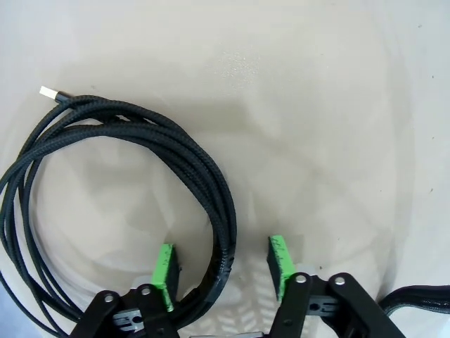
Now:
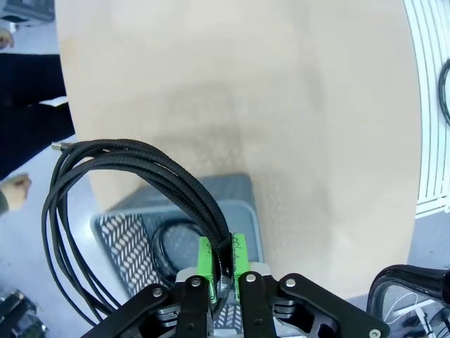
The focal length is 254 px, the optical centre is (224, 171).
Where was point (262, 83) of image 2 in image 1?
[381, 225]
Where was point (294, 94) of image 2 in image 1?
[413, 236]
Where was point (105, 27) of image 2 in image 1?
[21, 49]
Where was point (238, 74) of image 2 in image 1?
[349, 212]
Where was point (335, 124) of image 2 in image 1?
[434, 262]
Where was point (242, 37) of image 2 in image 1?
[375, 131]
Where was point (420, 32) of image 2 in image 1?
out of view
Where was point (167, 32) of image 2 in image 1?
[196, 83]
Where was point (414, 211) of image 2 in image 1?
out of view
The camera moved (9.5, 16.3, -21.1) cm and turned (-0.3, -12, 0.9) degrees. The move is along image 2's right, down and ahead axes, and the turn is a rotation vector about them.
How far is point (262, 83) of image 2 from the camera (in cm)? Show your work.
Same point in image 1: (381, 225)
Lens distortion: too large to triangulate
Estimated depth ≈ 34.6 cm
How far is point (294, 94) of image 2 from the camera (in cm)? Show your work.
Same point in image 1: (413, 236)
Lens distortion: too large to triangulate
Estimated depth ≈ 34.5 cm
